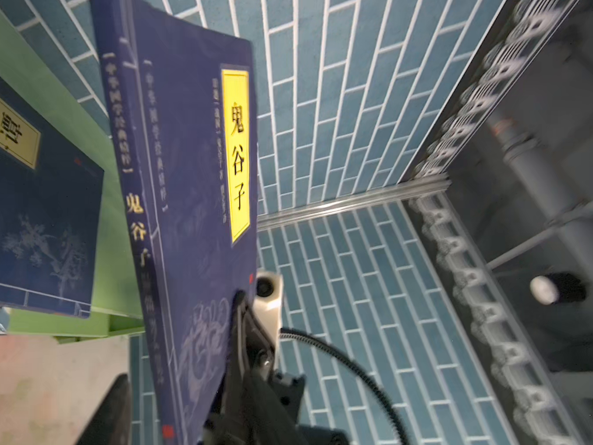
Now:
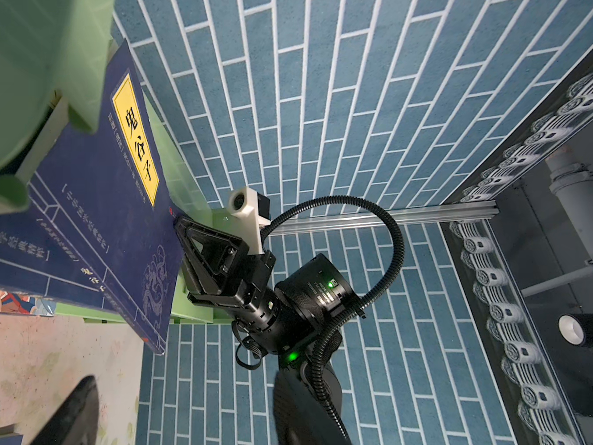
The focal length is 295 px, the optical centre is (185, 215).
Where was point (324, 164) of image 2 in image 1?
[281, 156]
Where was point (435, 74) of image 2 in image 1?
[363, 58]
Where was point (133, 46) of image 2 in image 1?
[73, 59]
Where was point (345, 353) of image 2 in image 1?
[327, 339]
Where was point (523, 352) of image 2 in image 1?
[490, 312]
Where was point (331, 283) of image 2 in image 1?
moved
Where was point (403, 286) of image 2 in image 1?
[373, 266]
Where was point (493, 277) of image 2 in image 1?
[454, 245]
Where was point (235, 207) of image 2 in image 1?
moved
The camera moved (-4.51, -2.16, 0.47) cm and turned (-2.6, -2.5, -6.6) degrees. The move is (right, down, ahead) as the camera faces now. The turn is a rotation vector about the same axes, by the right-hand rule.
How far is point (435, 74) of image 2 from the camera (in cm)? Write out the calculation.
Same point in image 1: (363, 58)
Lens distortion: small, but non-square pixels can throw off triangulation
Estimated depth ≈ 44.4 cm
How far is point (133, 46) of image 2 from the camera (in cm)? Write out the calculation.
Same point in image 1: (73, 59)
Lens distortion: small, but non-square pixels can throw off triangulation
Estimated depth ≈ 43.5 cm
